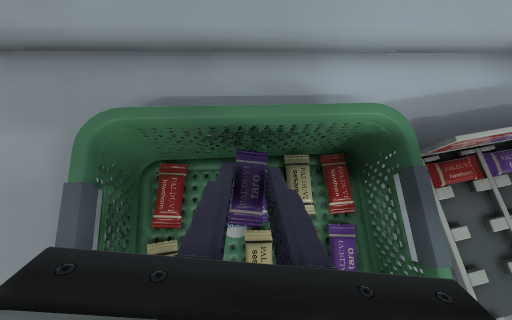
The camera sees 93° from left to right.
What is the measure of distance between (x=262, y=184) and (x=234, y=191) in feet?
0.080

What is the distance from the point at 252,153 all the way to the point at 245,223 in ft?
0.199

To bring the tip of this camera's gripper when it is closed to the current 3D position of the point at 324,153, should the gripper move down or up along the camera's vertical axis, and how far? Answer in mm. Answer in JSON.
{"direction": "up", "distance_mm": 22}

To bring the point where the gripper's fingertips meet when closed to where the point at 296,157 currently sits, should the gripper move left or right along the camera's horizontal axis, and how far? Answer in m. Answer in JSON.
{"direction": "right", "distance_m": 0.050}

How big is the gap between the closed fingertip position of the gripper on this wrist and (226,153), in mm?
69

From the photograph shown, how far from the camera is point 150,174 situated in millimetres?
257

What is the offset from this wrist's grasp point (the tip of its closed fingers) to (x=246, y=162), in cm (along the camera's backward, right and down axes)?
(-0.3, -0.3, -1.3)

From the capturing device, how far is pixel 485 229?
27.0 cm

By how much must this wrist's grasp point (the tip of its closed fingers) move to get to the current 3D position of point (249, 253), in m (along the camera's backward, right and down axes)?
(-0.026, -0.001, 0.075)

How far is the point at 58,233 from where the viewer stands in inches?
6.97

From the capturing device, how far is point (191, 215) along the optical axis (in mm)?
250

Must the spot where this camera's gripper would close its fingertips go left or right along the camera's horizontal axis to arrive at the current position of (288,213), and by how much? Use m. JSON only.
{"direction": "right", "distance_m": 0.022}

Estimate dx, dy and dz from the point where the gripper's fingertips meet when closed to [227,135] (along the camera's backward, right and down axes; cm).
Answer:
(-3.3, -2.3, -3.9)

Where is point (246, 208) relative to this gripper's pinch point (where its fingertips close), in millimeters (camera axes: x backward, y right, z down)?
(9, -3, 25)

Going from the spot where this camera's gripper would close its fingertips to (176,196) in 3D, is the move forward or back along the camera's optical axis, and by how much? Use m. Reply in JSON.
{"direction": "forward", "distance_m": 0.034}

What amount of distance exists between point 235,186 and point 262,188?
0.075 feet

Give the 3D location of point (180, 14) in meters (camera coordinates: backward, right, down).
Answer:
(-0.253, -0.079, -0.152)

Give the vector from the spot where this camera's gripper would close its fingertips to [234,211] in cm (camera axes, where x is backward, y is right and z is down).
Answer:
(0.8, -1.3, 2.7)

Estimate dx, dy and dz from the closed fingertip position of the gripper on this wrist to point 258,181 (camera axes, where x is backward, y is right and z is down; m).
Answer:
(0.003, 0.007, 0.003)

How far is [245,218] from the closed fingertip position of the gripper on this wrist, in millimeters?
34
